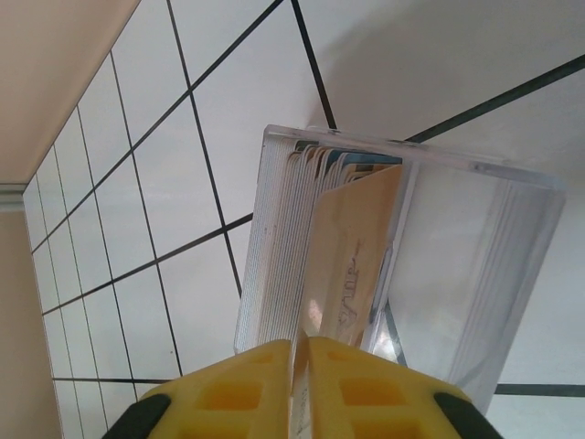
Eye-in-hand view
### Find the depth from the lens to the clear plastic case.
5.4 inches.

